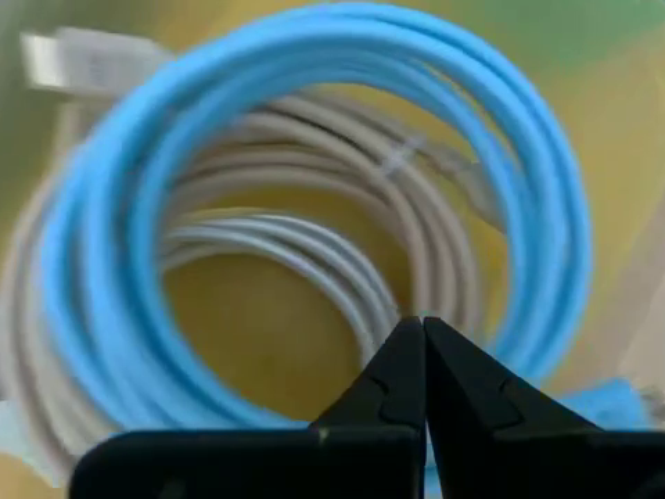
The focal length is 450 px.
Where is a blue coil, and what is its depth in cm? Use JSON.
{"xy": [539, 345], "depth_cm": 13.4}
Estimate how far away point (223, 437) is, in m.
0.036
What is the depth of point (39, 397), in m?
0.124
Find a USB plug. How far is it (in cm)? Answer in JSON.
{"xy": [83, 63], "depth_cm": 13.4}
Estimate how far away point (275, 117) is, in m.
0.147
